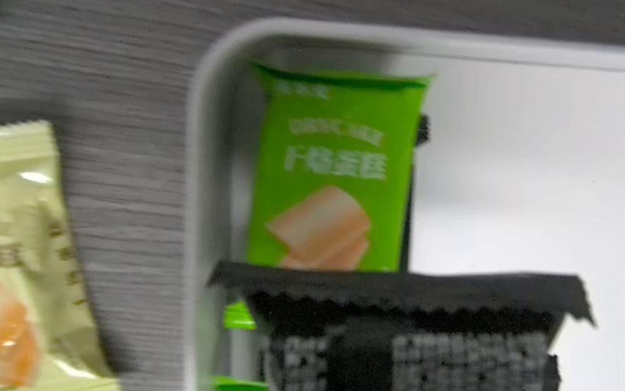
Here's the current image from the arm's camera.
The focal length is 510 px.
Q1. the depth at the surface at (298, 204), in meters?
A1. 0.144 meters

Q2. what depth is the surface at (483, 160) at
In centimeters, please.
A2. 17.1 centimeters

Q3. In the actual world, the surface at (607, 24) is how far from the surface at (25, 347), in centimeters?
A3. 21.7 centimeters

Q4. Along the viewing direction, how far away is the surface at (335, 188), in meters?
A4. 0.144 meters

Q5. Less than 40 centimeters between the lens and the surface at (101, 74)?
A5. Yes

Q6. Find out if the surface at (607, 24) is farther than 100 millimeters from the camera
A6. Yes

